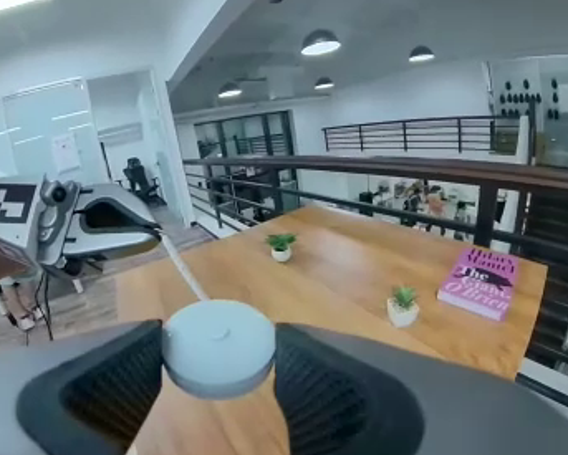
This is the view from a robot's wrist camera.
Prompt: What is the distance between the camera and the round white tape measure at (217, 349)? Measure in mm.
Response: The depth of the round white tape measure at (217, 349) is 101mm.

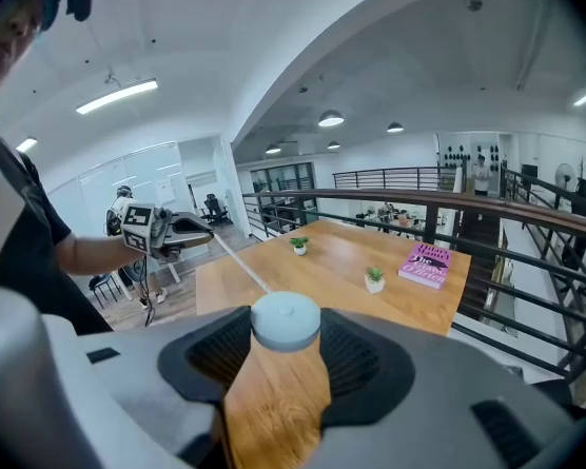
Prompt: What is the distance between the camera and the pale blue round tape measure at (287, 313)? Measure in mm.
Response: The depth of the pale blue round tape measure at (287, 313) is 102mm.

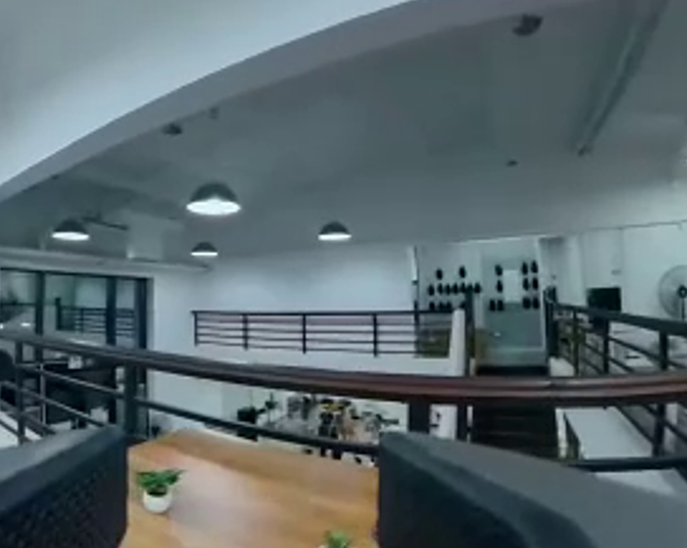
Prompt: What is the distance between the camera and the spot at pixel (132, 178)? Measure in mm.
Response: The depth of the spot at pixel (132, 178) is 5153mm.

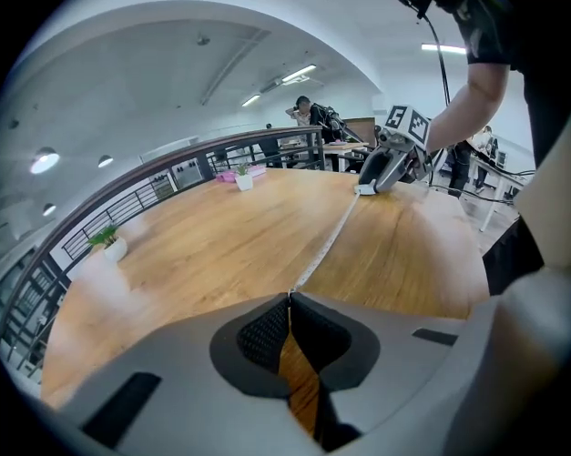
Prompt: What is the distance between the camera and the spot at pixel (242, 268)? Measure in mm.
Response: The depth of the spot at pixel (242, 268) is 160mm.

